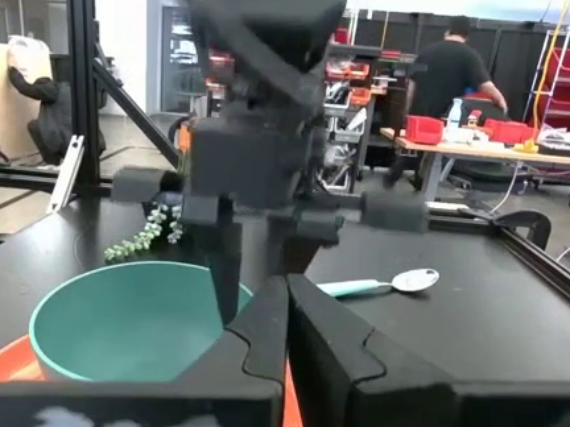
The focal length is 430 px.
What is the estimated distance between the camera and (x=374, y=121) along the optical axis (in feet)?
9.674

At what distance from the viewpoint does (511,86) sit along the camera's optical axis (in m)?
4.559

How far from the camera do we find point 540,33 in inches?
176.74

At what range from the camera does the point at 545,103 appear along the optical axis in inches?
169.75

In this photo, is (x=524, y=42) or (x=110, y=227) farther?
(x=524, y=42)

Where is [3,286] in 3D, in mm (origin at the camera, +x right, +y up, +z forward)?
(-299, -78, 423)

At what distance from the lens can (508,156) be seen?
2.389 m

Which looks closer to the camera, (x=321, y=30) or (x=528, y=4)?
(x=321, y=30)

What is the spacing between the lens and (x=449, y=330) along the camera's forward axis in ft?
1.517

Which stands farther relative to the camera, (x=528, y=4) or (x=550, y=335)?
(x=528, y=4)

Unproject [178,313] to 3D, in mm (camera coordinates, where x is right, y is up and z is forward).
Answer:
(-86, -81, 338)

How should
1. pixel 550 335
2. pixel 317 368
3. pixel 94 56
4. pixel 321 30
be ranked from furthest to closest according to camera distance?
pixel 94 56 > pixel 550 335 > pixel 321 30 > pixel 317 368

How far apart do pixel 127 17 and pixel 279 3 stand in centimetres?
500.4

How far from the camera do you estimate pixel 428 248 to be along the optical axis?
676mm

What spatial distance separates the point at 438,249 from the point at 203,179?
0.552 meters

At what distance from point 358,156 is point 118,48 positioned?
320.7cm

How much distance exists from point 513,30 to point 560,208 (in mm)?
1817

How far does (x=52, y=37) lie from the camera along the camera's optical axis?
4.244 meters

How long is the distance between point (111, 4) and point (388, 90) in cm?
322.4

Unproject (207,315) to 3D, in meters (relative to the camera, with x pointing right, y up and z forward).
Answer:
(-0.062, -0.081, 0.333)

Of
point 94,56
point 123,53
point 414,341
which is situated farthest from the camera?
point 123,53

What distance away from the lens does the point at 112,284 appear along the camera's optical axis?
320 millimetres

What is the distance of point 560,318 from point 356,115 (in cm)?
222.6
